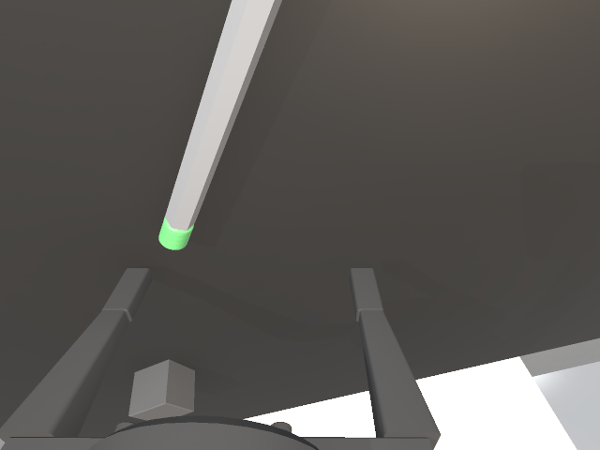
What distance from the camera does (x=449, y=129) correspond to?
4.93 inches

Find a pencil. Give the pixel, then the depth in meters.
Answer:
(217, 112), 0.094 meters

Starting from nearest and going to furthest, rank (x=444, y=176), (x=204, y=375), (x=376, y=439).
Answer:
(x=376, y=439)
(x=444, y=176)
(x=204, y=375)

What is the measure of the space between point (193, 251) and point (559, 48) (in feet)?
0.49

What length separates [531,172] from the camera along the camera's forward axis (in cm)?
15.0

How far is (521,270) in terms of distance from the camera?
21.5cm

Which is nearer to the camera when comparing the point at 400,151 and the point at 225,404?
the point at 400,151

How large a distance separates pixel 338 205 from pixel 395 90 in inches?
2.00

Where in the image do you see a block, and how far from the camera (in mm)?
(162, 391), 205 mm

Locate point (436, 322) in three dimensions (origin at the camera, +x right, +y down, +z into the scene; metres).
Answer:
(0.100, 0.072, 0.251)

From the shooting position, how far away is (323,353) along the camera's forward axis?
25.6cm

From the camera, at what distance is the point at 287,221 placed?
14.5cm

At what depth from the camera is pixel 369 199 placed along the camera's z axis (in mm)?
144

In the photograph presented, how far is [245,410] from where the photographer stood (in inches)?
12.62

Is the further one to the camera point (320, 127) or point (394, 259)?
point (394, 259)

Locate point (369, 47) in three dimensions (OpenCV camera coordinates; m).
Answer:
(0.020, -0.051, 0.099)

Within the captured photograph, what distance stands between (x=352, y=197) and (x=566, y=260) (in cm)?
16.7

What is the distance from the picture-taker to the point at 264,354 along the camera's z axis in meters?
0.24

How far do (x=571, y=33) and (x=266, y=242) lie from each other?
128 mm
